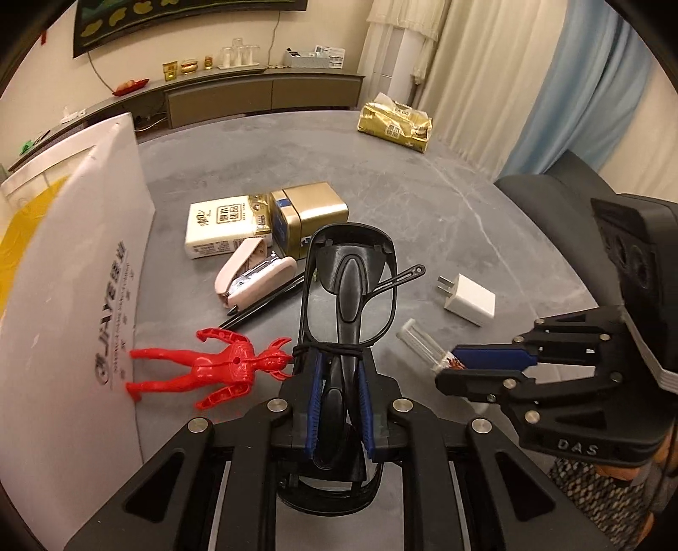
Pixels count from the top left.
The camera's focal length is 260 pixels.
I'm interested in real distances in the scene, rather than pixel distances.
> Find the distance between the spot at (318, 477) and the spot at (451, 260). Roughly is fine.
232 mm
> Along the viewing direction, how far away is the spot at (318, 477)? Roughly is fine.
82 mm
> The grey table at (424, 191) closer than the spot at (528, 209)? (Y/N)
Y
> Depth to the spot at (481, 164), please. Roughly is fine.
1338 mm
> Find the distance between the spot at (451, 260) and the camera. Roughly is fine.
250 mm
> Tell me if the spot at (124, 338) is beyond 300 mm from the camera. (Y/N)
N
